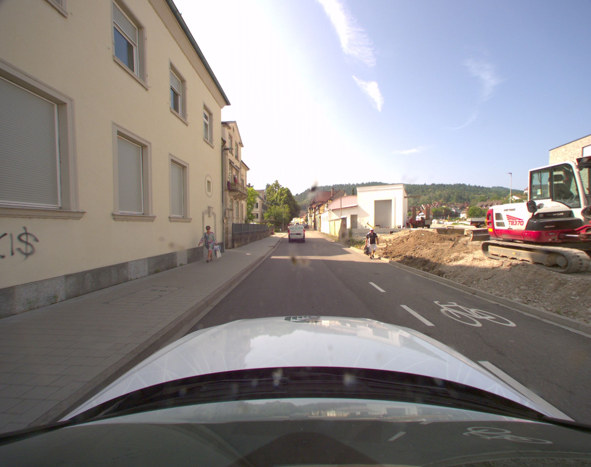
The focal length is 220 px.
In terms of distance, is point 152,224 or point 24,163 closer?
point 24,163

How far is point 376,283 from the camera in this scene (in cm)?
657

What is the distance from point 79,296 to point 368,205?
101ft

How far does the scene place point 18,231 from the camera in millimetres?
3742

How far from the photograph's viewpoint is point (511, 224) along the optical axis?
5987 mm

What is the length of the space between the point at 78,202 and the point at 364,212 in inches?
1202

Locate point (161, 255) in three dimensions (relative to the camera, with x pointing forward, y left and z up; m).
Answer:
(7.57, 4.75, -0.80)

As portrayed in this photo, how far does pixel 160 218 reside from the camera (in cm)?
763

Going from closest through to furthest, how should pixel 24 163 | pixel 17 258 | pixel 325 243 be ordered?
1. pixel 17 258
2. pixel 24 163
3. pixel 325 243

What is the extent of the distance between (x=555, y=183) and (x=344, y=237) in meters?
16.8

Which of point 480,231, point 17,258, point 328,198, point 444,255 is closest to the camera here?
point 17,258

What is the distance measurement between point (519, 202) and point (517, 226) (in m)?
0.92

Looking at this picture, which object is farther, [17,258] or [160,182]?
[160,182]

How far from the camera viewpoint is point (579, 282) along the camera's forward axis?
423cm

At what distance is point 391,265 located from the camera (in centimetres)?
980

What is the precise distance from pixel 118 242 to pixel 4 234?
2.22 metres

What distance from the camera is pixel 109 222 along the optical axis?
5526 mm

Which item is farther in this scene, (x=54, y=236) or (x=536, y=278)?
(x=536, y=278)

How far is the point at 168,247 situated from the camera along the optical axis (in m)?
8.04

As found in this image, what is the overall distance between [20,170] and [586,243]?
1219 cm

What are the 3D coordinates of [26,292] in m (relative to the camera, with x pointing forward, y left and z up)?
(3.81, 4.71, -1.03)

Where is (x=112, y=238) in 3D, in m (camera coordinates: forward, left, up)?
(5.66, 4.77, -0.15)

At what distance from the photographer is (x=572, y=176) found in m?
6.24
